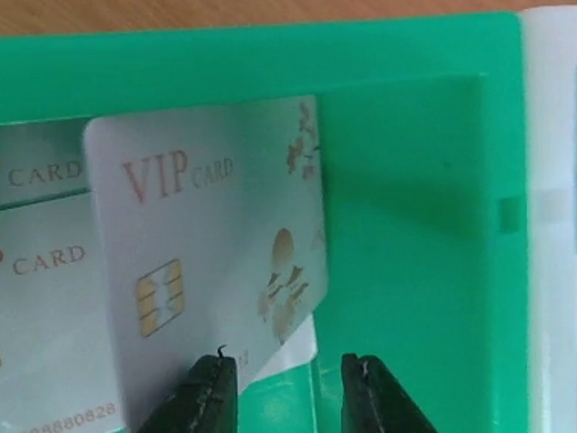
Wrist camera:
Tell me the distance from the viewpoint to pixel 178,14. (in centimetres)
Depth: 15.1 centimetres.

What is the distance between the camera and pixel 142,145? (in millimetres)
It's about 85 millimetres away.

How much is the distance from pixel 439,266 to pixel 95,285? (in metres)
Looks like 0.072 metres.

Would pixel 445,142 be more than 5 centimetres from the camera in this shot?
yes

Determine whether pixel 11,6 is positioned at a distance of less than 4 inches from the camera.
no

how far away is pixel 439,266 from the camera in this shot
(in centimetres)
11.8 centimetres.

